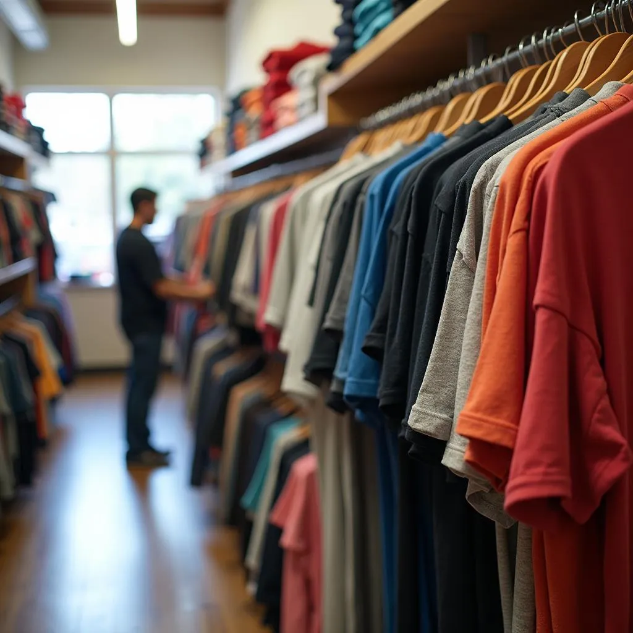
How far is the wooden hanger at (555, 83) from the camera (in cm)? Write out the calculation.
Opposite edges: (585, 41), (517, 122)
Real span: about 18.6 cm
Span in pixels = sqrt((585 - 517)^2 + (122 - 41)^2) = 106 px
Focal length: about 820 px
Depth = focal length * real span / span in pixels = 820 * 18.6 / 106 = 143.9 cm
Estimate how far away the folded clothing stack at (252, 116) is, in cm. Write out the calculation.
Opposite edges: (252, 88), (252, 143)
Real span: about 31.2 cm
Span in pixels = 143 - 88 = 55 px
Depth = focal length * real span / span in pixels = 820 * 31.2 / 55 = 465.2 cm
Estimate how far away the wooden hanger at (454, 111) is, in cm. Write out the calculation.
Opposite edges: (463, 92), (443, 134)
Real span: about 10.1 cm
Span in pixels = sqrt((463 - 443)^2 + (134 - 92)^2) = 47 px
Depth = focal length * real span / span in pixels = 820 * 10.1 / 47 = 176.2 cm
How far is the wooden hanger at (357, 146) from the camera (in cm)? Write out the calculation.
Opposite edges: (370, 131), (341, 160)
Real span: about 12.0 cm
Span in pixels = sqrt((370 - 341)^2 + (160 - 131)^2) = 41 px
Depth = focal length * real span / span in pixels = 820 * 12.0 / 41 = 240.0 cm
